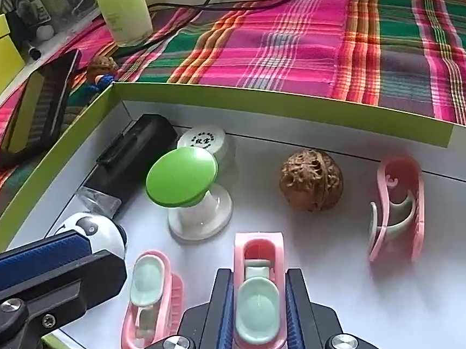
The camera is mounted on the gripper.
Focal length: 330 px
Suppose I rotate this shot 90° counterclockwise to make it portrait. Will the walnut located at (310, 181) sit lower or higher in the frame than the pink clip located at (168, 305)?
=> higher
The arm sets a ruler down so it separates the walnut from the pink clip. Which side of the ruler is the walnut on in the image, right or left?
=> right
If the gripper ignored the item closer to the image's top edge, which of the walnut or the pink clip would it pick?
=> the pink clip
